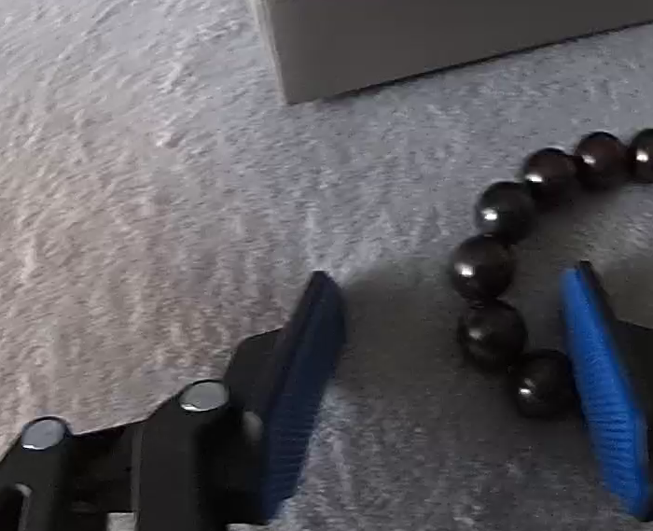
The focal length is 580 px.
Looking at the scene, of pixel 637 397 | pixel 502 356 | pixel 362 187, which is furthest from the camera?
pixel 362 187

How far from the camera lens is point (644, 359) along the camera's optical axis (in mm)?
78

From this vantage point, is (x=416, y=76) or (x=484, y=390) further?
(x=416, y=76)

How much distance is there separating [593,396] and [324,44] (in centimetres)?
10.2

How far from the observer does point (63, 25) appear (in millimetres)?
198

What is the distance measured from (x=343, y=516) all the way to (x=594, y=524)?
45 millimetres

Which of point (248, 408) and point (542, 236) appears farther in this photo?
point (542, 236)

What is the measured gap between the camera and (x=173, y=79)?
171 millimetres

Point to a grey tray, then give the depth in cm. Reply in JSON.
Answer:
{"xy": [548, 23], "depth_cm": 14.8}

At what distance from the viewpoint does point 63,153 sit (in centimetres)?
16.0

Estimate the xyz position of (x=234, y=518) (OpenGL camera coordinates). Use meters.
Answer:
(-0.014, -0.036, -0.075)

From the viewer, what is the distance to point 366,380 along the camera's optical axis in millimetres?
114

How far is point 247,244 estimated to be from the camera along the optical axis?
135 mm

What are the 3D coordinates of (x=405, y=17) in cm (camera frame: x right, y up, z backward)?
(1.9, 6.2, -13.4)

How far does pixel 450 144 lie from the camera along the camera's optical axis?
14.3 cm

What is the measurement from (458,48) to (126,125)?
0.330 feet

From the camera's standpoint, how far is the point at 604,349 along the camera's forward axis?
8.3 centimetres

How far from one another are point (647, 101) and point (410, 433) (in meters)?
0.114

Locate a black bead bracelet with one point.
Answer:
(632, 257)
